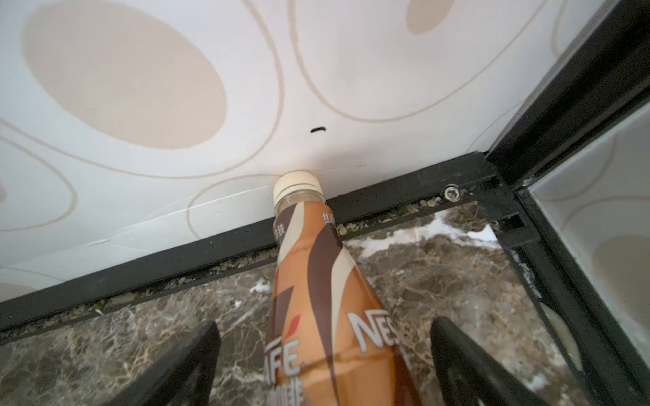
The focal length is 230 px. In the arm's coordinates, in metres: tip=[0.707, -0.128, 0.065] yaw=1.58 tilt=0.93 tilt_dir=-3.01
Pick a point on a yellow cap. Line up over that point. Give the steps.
Yellow cap: at (294, 181)
Spot straight below the gripper: (321, 331)
Offset right in the image ≈ -0.018 m
Offset up in the image ≈ 0.075 m
Image right, in the arm's axes = (cos(yaw), sin(yaw)) = (cos(1.58), sin(1.58)) = (-0.009, 1.000)
Image up, in the arm's axes = (-sin(yaw), cos(yaw)) = (-1.000, -0.009)
Move = offset right * image right + offset up * image up = -0.018 * (-0.009, 1.000) + 0.075 * (-1.000, -0.009) = (-0.075, -0.019) m
Target = tip + move = (0.707, -0.128) + (-0.075, -0.019) = (0.632, -0.147) m
Length of the move = sqrt((-0.075)^2 + (-0.019)^2) = 0.077 m
Lined up already (within 0.02 m)? 0.077 >= 0.02, so no
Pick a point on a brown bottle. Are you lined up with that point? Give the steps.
Brown bottle: at (332, 356)
Spot straight below the gripper: (321, 331)
Offset right in the image ≈ 0.007 m
Offset up in the image ≈ -0.006 m
Image right, in the arm's axes = (cos(yaw), sin(yaw)) = (cos(1.58), sin(1.58)) = (-0.009, 1.000)
Image up, in the arm's axes = (-sin(yaw), cos(yaw)) = (-1.000, -0.009)
Move = offset right * image right + offset up * image up = 0.007 * (-0.009, 1.000) + (-0.006) * (-1.000, -0.009) = (0.006, 0.007) m
Target = tip + move = (0.707, -0.128) + (0.006, 0.007) = (0.713, -0.121) m
Length of the move = sqrt(0.006^2 + 0.007^2) = 0.009 m
Lined up (within 0.02 m)? 0.009 < 0.02, so yes
